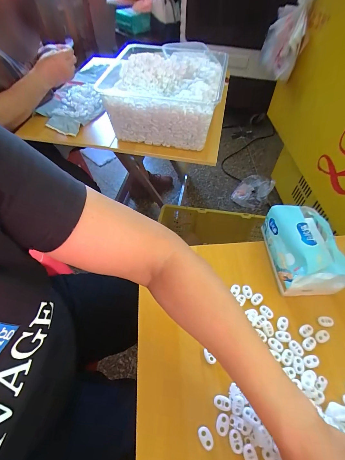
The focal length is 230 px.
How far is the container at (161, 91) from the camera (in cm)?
68.9
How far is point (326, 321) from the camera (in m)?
0.357
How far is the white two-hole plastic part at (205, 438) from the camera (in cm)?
28.2
